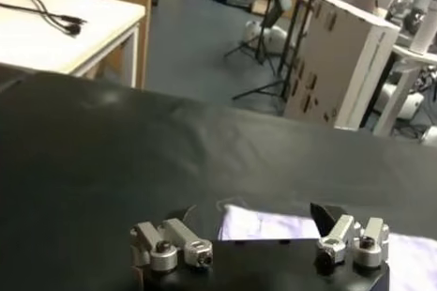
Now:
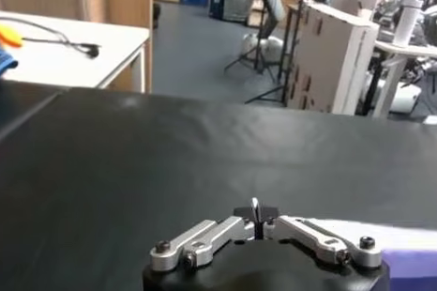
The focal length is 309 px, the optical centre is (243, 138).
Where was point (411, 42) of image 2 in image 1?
[429, 49]
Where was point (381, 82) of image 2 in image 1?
[387, 85]
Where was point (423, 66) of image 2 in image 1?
[432, 74]
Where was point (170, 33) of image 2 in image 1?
[170, 12]
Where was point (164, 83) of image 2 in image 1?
[159, 67]
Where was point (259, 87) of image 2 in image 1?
[258, 79]
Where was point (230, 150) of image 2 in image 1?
[232, 178]
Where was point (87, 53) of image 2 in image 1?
[67, 28]
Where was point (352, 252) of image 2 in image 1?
on the gripper
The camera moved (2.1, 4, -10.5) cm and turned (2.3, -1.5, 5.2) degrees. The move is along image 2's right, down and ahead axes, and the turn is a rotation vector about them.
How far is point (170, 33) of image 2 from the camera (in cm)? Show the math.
In image 1: (170, 12)
Lens distortion: small
Corrected for the turn = (170, 12) rotated by (-2.3, 1.5, -5.2) degrees = (169, 34)
Shift in x = 169 - 170 = -1 px, too small to triangulate
Depth: about 455.4 cm
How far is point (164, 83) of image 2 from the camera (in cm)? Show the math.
In image 1: (159, 67)
Lens distortion: small
Corrected for the turn = (159, 67) rotated by (-2.3, 1.5, -5.2) degrees = (163, 88)
Shift in y = 88 - 83 = 5 px, too small to triangulate
Depth: about 282.2 cm
